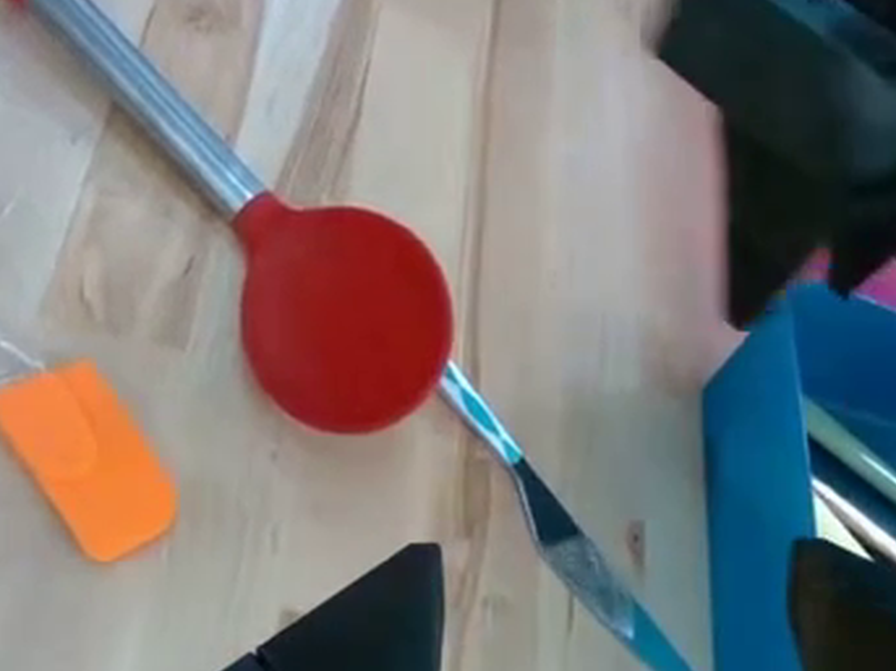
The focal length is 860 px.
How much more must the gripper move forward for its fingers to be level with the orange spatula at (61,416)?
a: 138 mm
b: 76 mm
a
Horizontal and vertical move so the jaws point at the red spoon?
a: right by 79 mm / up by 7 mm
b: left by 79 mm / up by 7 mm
b
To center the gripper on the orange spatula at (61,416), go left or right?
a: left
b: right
a
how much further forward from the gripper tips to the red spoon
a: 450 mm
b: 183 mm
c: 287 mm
b
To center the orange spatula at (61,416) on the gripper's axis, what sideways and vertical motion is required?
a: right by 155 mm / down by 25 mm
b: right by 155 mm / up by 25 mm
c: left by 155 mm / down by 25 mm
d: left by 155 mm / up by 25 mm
c
